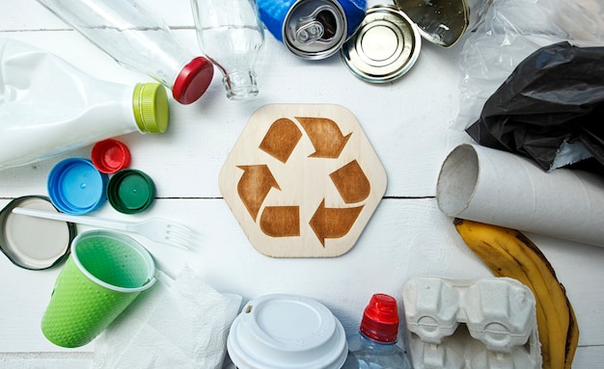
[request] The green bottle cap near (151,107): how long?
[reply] 0.040 meters
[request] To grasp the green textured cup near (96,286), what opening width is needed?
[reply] 0.059 meters
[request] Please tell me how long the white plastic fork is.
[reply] 0.158 meters
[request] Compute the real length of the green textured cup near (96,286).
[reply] 0.104 meters
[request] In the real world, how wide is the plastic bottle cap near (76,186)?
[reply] 0.049 meters
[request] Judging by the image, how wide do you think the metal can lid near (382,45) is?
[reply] 0.068 meters
